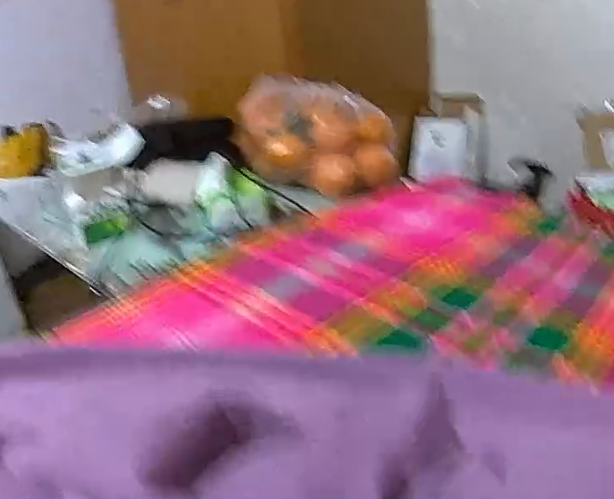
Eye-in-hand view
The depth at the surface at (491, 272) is 411mm.
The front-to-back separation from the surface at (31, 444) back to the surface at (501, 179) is 1207mm.
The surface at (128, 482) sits 205mm from the camera.
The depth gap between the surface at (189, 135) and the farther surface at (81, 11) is 529mm.
